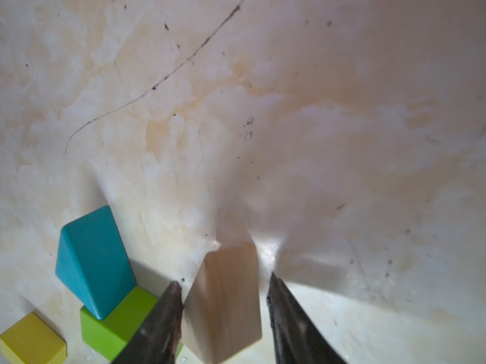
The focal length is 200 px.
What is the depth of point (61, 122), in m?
0.133
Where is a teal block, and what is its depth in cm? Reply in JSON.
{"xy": [93, 267], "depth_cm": 12.4}
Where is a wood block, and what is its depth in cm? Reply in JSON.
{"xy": [220, 322], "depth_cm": 8.3}
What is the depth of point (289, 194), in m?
0.090
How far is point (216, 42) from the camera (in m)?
0.085
